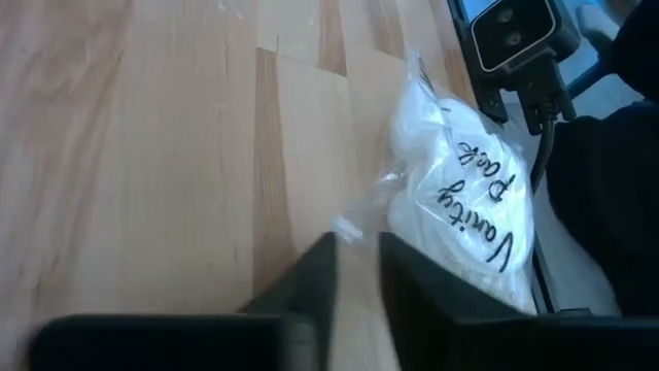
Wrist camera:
Prompt: Which is nearest the camera out of the spot at pixel [181, 305] and the spot at pixel [616, 244]?
Response: The spot at pixel [181, 305]

Prompt: Which of the spot at pixel [452, 282] and the spot at pixel [96, 55] is at the front, depth-wise?
Response: The spot at pixel [452, 282]

Prompt: Please tell me the depth of the spot at pixel [148, 271] as seen from the camera.
Response: 8.8 cm

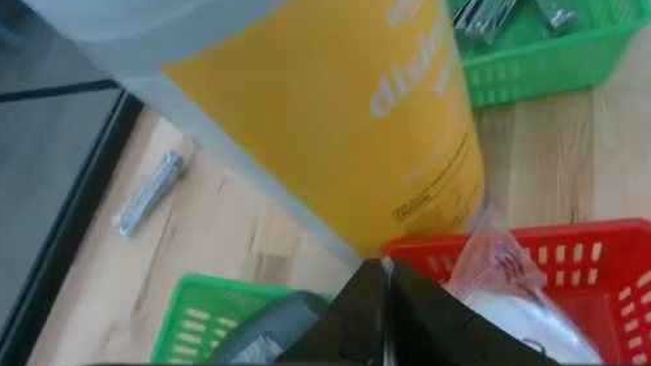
Prompt: Which is nearest the camera out of the spot at pixel [116, 356] and the spot at pixel [42, 197]?
Response: The spot at pixel [116, 356]

Prompt: Which of the spot at pixel [461, 223] and the spot at pixel [12, 237] is at the front, depth-wise?
Response: The spot at pixel [461, 223]

Prompt: Please tell me the depth of the spot at pixel [59, 63] as seen from the camera.
Response: 273.5 cm

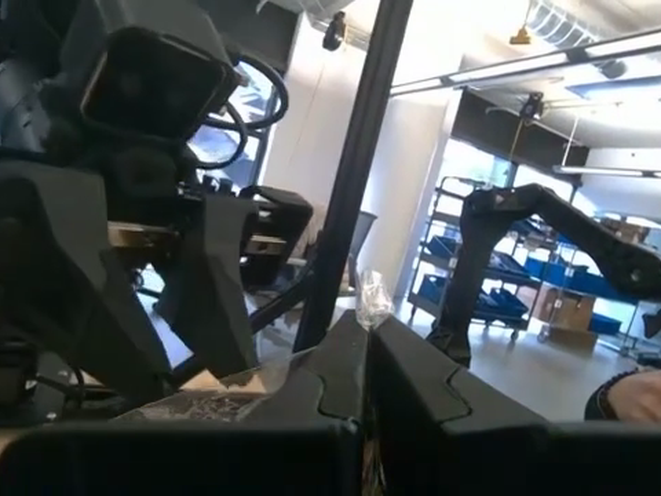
Prompt: Which is nearest the camera out of the spot at pixel [652, 29] and the spot at pixel [311, 314]?
Response: The spot at pixel [311, 314]

Prompt: Which of the spot at pixel [376, 251] and the spot at pixel [310, 272] is at the front, depth-wise?
Response: The spot at pixel [310, 272]

Prompt: Please tell me the depth of the spot at pixel [281, 221] as seen from the camera.
Response: 22.5 cm

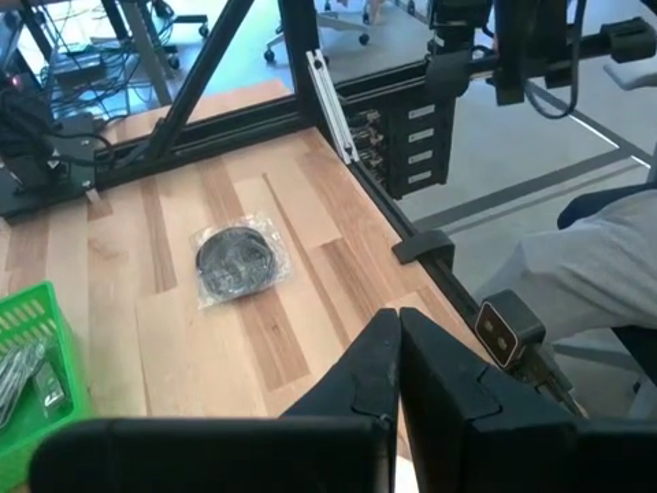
Prompt: Which is nearest the camera out of the spot at pixel [526, 189] and the spot at pixel [99, 130]?
Response: The spot at pixel [99, 130]

Prompt: Which of the spot at pixel [164, 278] and the spot at pixel [649, 330] is at the front, depth-wise?
Response: The spot at pixel [164, 278]

Prompt: Please tell me the depth of the spot at pixel [519, 226] as seen from the camera.
Response: 158.5 cm

